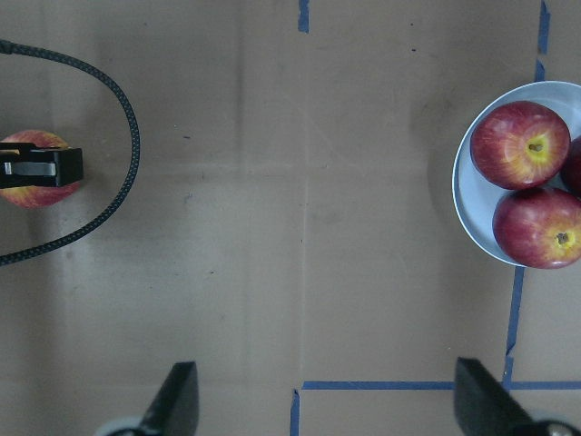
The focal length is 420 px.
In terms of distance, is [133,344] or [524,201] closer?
[524,201]

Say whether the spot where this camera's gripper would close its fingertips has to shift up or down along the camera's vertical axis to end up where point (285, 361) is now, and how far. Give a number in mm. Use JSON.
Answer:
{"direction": "down", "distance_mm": 99}

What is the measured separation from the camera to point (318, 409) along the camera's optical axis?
0.475m

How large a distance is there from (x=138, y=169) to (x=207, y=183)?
70 millimetres

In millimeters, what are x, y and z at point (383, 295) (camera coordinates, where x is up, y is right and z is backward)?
(-82, 99, -452)

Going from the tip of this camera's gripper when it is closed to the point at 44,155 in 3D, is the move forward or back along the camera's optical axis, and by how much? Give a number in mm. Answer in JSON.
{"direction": "forward", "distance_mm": 168}

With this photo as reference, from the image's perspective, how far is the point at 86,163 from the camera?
0.421 metres

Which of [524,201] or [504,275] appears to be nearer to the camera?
[524,201]

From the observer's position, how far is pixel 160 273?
443 mm

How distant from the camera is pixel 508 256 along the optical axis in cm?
41.1

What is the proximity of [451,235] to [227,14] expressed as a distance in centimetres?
31.5

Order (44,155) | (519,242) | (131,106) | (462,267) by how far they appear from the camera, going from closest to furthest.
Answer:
(44,155)
(519,242)
(131,106)
(462,267)

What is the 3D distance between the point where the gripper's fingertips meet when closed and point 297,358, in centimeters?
31.7

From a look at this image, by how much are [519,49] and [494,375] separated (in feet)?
1.138

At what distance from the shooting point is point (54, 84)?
40.7cm

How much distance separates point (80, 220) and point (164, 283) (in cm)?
10.7

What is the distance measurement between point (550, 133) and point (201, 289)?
1.176ft

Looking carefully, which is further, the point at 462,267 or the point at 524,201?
the point at 462,267

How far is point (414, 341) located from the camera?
462 millimetres

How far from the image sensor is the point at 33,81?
406 mm

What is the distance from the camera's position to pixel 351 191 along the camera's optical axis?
16.98 inches

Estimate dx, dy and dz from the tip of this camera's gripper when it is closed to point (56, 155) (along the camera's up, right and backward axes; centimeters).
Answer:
(10.8, -19.6, -16.8)

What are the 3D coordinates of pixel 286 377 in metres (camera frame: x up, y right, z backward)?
(-0.175, -0.006, -0.467)

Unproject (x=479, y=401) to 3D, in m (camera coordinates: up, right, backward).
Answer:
(-0.054, 0.056, -0.125)

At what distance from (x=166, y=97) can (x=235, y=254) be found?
17.1 cm

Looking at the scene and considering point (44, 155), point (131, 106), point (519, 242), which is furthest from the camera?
point (131, 106)

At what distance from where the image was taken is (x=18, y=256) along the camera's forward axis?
432 millimetres
